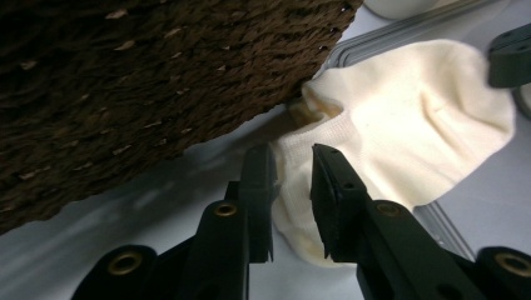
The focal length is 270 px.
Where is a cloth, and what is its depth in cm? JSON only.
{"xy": [417, 121], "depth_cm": 15.5}
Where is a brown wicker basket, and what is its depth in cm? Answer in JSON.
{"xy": [137, 76], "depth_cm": 7.0}
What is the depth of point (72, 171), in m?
0.093
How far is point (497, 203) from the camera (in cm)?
16.6
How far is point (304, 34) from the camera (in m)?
0.103
